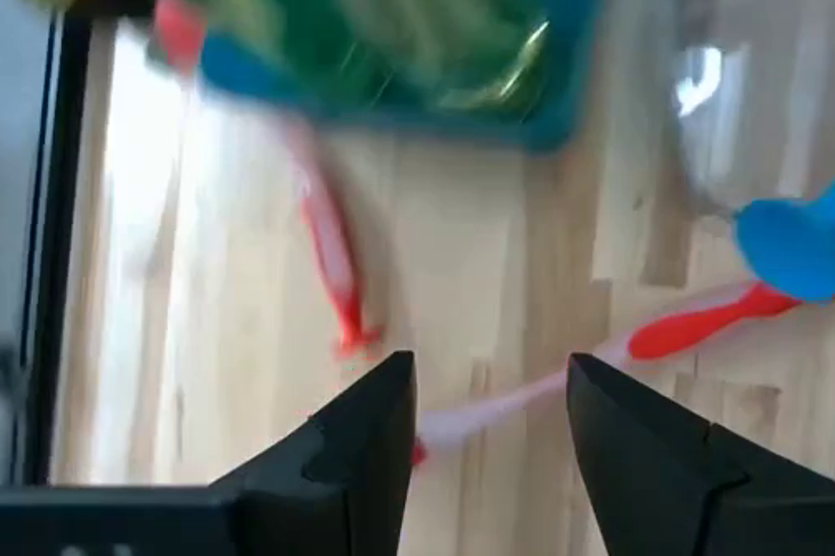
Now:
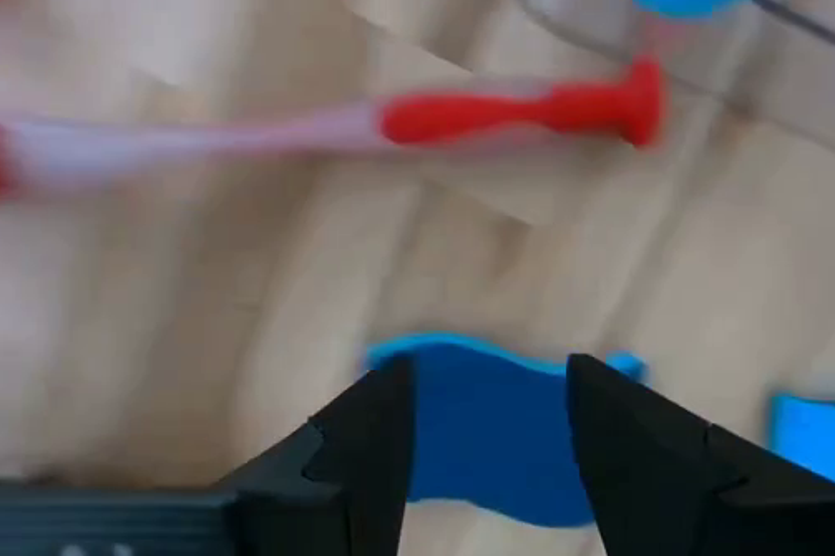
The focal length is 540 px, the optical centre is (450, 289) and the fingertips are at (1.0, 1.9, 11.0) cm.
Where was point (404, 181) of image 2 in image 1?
[661, 383]
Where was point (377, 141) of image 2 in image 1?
[632, 362]
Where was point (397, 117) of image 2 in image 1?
[641, 343]
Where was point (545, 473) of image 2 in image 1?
out of view
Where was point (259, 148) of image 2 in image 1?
[554, 391]
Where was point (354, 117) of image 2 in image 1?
[610, 349]
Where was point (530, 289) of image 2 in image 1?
[801, 441]
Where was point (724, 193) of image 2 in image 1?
out of view
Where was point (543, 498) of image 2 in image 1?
out of view
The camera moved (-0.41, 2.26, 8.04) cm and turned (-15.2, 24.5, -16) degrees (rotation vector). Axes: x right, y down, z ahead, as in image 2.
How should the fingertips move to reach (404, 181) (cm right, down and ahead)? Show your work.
In image 1: (661, 383)
Lens distortion: small
Without the rotation = (661, 383) rotated by (15.2, -24.5, 16) degrees = (409, 256)
Shift in y = 256 - 181 = 75 px
Pixels from centre = 256 - 289 = -33 px
Depth = (focal length * move down - pixels from centre * move ahead) / shift = (540 * 2.26 - (-33) * 8.04) / 75 = (1220.4 - (-265.32)) / 75 = 1485.72 / 75 = 19.8 cm
Right of the camera = (x - centre x) * depth / focal length = (404 - 450) * 19.8 / 540 = -1.7 cm
Down from the camera = (y - centre y) * depth / focal length = (181 - 289) * 19.8 / 540 = -4.0 cm
From the fingertips = (right, down, depth) - fingertips = (-1.7, -4.0, 19.8) - (1.0, 1.9, 11.0) = (-2.7, -5.9, 8.8) cm
Would closing now pinch that exact spot? no
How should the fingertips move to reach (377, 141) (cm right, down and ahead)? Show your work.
In image 1: (632, 362)
Lens distortion: small
Without the rotation = (632, 362) rotated by (15.2, -24.5, 16) degrees = (390, 231)
Shift in y = 231 - 141 = 90 px
Pixels from centre = 231 - 289 = -58 px
Depth = (focal length * move down - pixels from centre * move ahead) / shift = (540 * 2.26 - (-58) * 8.04) / 90 = (1220.4 - (-466.32)) / 90 = 1686.72 / 90 = 18.7 cm
Right of the camera = (x - centre x) * depth / focal length = (377 - 450) * 18.7 / 540 = -2.5 cm
Down from the camera = (y - centre y) * depth / focal length = (141 - 289) * 18.7 / 540 = -5.1 cm
From the fingertips = (right, down, depth) - fingertips = (-2.5, -5.1, 18.7) - (1.0, 1.9, 11.0) = (-3.5, -7.0, 7.7) cm
Would closing now pinch that exact spot? no
